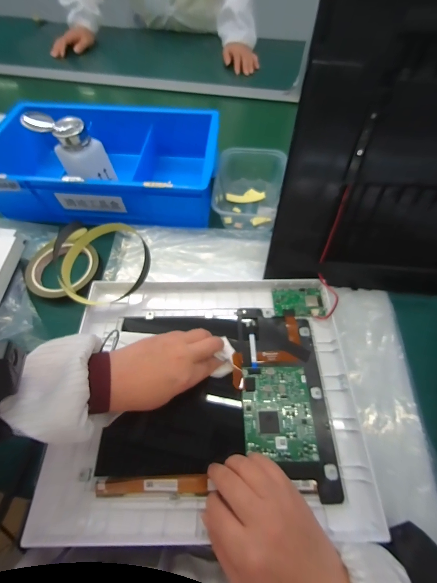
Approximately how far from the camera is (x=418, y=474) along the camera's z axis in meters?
0.246

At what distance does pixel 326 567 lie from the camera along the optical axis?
0.179 m

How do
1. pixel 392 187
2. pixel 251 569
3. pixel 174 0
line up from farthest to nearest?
1. pixel 174 0
2. pixel 392 187
3. pixel 251 569

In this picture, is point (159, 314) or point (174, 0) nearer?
point (159, 314)

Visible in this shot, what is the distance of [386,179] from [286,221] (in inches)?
4.19

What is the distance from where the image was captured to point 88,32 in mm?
819

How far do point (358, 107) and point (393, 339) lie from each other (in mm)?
259

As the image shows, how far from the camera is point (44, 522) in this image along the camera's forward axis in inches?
8.53

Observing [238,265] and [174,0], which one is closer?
[238,265]

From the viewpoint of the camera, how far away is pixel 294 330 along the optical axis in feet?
1.013

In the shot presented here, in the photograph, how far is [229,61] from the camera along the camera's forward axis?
72.9 cm

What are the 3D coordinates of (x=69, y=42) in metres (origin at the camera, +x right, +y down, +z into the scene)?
(-0.470, -0.788, 0.782)

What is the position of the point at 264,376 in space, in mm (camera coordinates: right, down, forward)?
(52, 96, 278)

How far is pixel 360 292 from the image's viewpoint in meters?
0.344

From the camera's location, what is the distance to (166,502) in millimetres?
232

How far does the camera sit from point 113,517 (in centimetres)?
22.8

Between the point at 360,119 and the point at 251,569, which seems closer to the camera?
the point at 251,569

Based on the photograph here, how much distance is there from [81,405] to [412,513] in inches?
12.27

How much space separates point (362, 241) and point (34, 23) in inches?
56.42

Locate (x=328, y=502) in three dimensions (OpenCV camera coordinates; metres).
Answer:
(0.103, 0.197, 0.230)

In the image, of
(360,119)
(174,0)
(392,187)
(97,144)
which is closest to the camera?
(360,119)

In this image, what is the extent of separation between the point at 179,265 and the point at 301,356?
207mm

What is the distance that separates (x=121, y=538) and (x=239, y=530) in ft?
0.394
